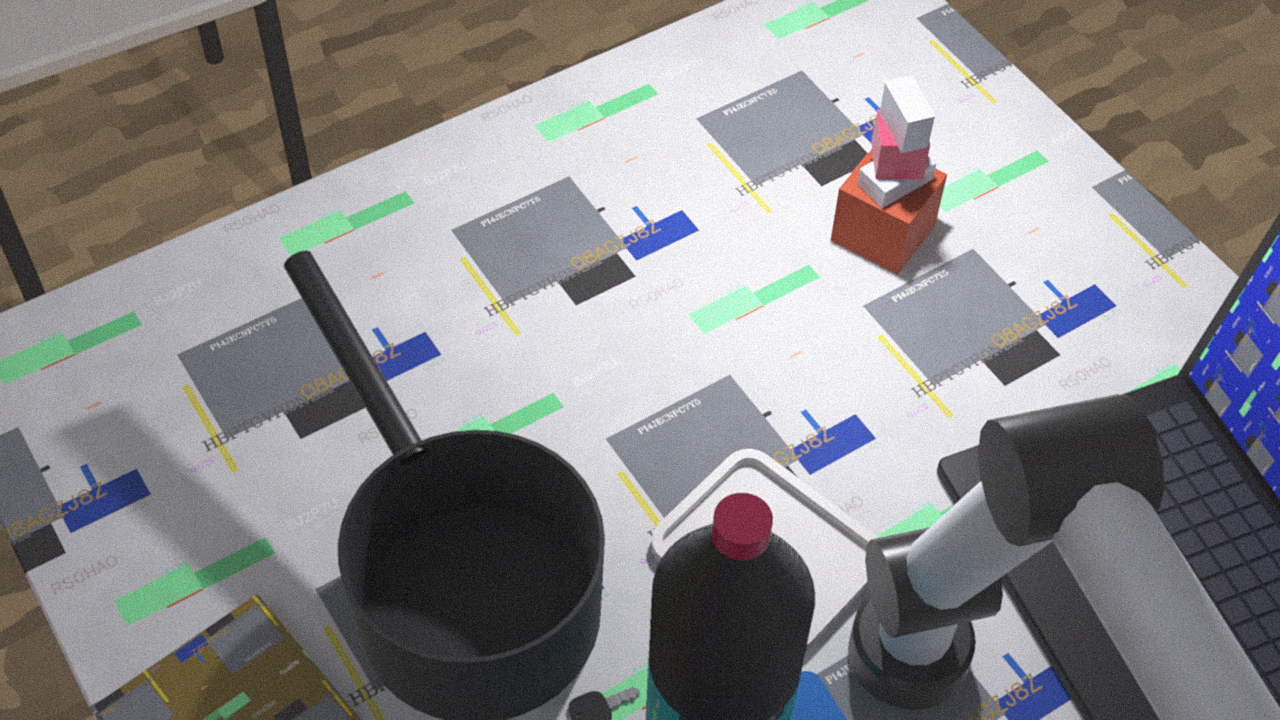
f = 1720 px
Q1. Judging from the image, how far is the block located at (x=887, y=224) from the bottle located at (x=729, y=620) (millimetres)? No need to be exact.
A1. 515

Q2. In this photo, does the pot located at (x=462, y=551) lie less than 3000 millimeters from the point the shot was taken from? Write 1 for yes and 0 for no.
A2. 1

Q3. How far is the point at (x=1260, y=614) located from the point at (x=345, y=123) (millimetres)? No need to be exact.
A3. 1705

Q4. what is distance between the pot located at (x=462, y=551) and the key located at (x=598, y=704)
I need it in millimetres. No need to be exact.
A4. 149

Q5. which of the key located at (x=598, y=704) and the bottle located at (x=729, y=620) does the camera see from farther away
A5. key

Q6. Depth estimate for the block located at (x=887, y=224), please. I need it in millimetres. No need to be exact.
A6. 1316

